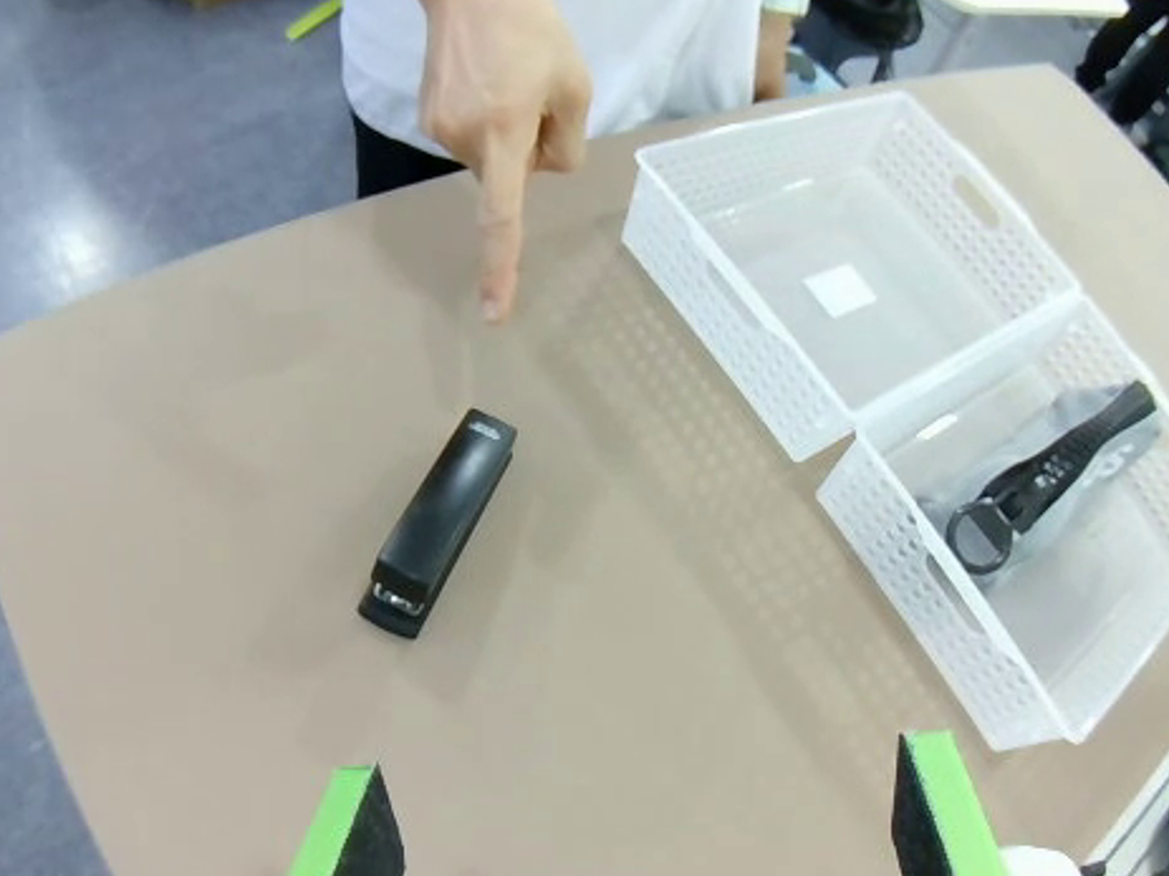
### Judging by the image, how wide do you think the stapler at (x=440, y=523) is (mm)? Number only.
32

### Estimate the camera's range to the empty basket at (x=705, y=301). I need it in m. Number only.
0.546

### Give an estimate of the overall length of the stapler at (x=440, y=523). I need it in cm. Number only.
11.9

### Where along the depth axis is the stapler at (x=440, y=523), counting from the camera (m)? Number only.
0.421

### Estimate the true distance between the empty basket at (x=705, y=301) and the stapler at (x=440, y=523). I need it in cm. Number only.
23.4

